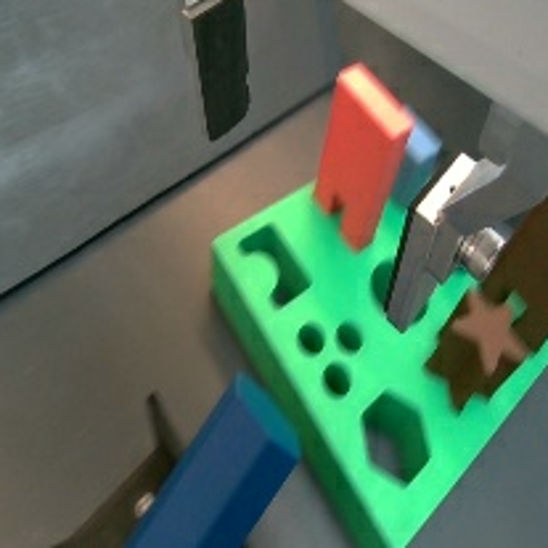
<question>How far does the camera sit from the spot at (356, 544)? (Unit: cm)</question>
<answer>about 30.5 cm</answer>
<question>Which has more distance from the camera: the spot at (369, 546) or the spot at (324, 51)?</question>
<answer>the spot at (324, 51)</answer>
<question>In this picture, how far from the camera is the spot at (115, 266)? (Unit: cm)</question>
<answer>about 39.3 cm</answer>
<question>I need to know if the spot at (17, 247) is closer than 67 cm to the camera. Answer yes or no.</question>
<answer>yes</answer>
